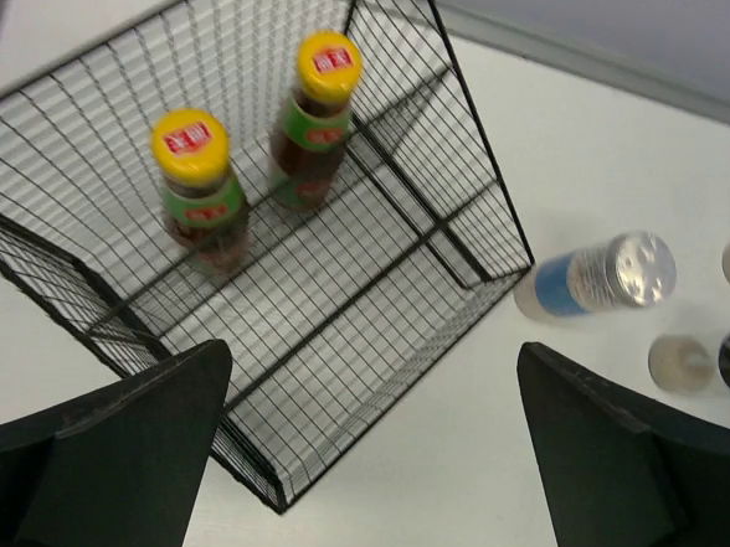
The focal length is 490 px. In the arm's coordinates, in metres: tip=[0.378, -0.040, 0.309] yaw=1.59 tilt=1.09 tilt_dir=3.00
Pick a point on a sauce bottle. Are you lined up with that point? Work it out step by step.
Sauce bottle: at (313, 124)
Spot straight below the gripper: (287, 372)
Gap right in the picture ≈ -0.008 m (measured parallel to the ground, though from here the point appears right of the landing spot)
Gap up in the picture ≈ 0.131 m
Picture right, in the arm's axes = (cos(yaw), sin(yaw)) = (cos(1.59), sin(1.59)) = (-0.019, 1.000)
Picture up, in the arm's axes = (-sin(yaw), cos(yaw)) = (-1.000, -0.019)
Move = gap right × picture right + gap up × picture up = -0.008 × (-0.019, 1.000) + 0.131 × (-1.000, -0.019) = (-0.131, -0.010) m
New position = tip + move = (0.378, -0.040) + (-0.131, -0.010) = (0.247, -0.050) m
Length of the move = √((-0.131)² + (-0.010)²) = 0.131 m
Lined up (within 0.02 m)? 0.131 ≥ 0.02, so no
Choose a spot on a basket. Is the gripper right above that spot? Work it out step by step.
Basket: at (351, 293)
Spot straight below the gripper: (287, 372)
Gap right in the picture ≈ 0.055 m
Gap up in the picture ≈ 0.073 m
Picture right, in the arm's axes = (cos(yaw), sin(yaw)) = (cos(1.59), sin(1.59)) = (-0.019, 1.000)
Picture up, in the arm's axes = (-sin(yaw), cos(yaw)) = (-1.000, -0.019)
Move = gap right × picture right + gap up × picture up = 0.055 × (-0.019, 1.000) + 0.073 × (-1.000, -0.019) = (-0.074, 0.054) m
New position = tip + move = (0.378, -0.040) + (-0.074, 0.054) = (0.304, 0.014) m
Length of the move = √((-0.074)² + 0.054²) = 0.092 m
Lined up (within 0.02 m)? 0.092 ≥ 0.02, so no
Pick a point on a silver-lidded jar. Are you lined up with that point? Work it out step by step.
Silver-lidded jar: at (627, 271)
Spot straight below the gripper: (287, 372)
Gap right in the picture ≈ 0.230 m
Gap up in the picture ≈ 0.073 m
Picture right, in the arm's axes = (cos(yaw), sin(yaw)) = (cos(1.59), sin(1.59)) = (-0.019, 1.000)
Picture up, in the arm's axes = (-sin(yaw), cos(yaw)) = (-1.000, -0.019)
Move = gap right × picture right + gap up × picture up = 0.230 × (-0.019, 1.000) + 0.073 × (-1.000, -0.019) = (-0.077, 0.229) m
New position = tip + move = (0.378, -0.040) + (-0.077, 0.229) = (0.301, 0.189) m
Length of the move = √((-0.077)² + 0.229²) = 0.242 m
Lined up (within 0.02 m)? 0.242 ≥ 0.02, so no
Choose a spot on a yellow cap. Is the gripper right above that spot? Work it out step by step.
Yellow cap: at (329, 60)
Spot straight below the gripper: (287, 372)
Gap right in the picture ≈ -0.006 m (measured parallel to the ground, though from here the point appears right of the landing spot)
Gap up in the picture ≈ 0.144 m
Picture right, in the arm's axes = (cos(yaw), sin(yaw)) = (cos(1.59), sin(1.59)) = (-0.019, 1.000)
Picture up, in the arm's axes = (-sin(yaw), cos(yaw)) = (-1.000, -0.019)
Move = gap right × picture right + gap up × picture up = -0.006 × (-0.019, 1.000) + 0.144 × (-1.000, -0.019) = (-0.144, -0.009) m
New position = tip + move = (0.378, -0.040) + (-0.144, -0.009) = (0.234, -0.049) m
Length of the move = √((-0.144)² + (-0.009)²) = 0.144 m
Lined up (within 0.02 m)? 0.144 ≥ 0.02, so no
